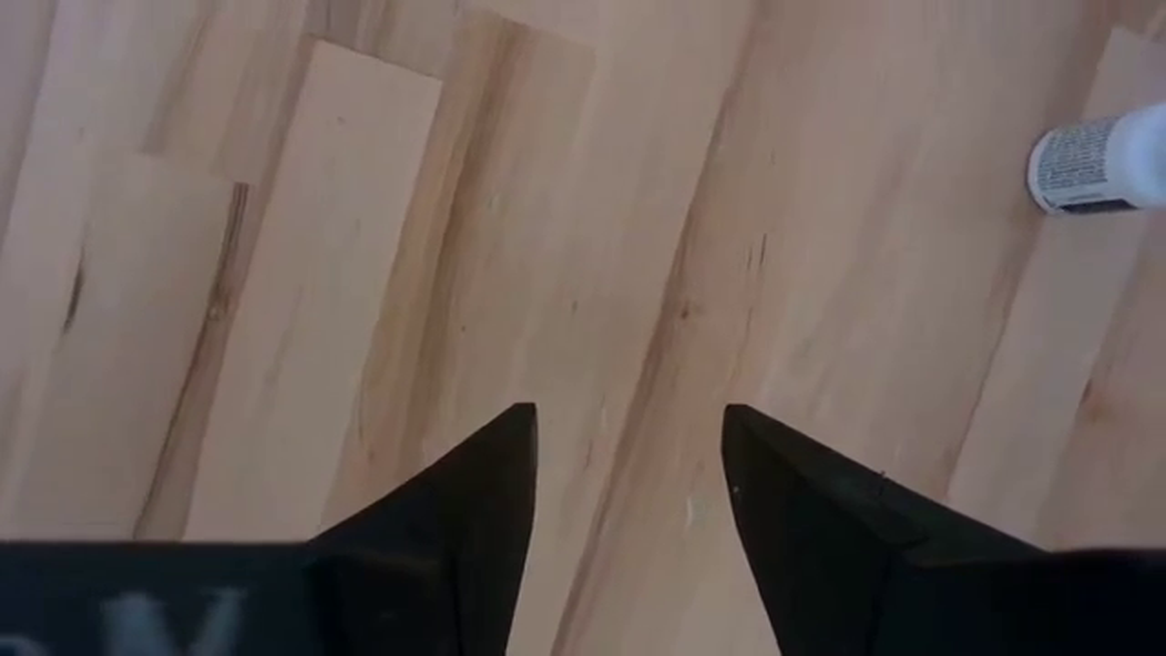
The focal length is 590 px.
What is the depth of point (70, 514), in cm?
19.2
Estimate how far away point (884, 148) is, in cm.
21.8
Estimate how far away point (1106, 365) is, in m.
0.24
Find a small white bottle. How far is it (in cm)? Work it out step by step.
Pixel: (1099, 157)
Edges: (1094, 121), (1103, 212)
Size in the image = √((1103 - 1094)² + (212 - 121)²) = 91 px
Actual size ≈ 3.2 cm
Depth = focal length × actual size / size in the image = 590 × 3.2 / 91 = 20.7 cm
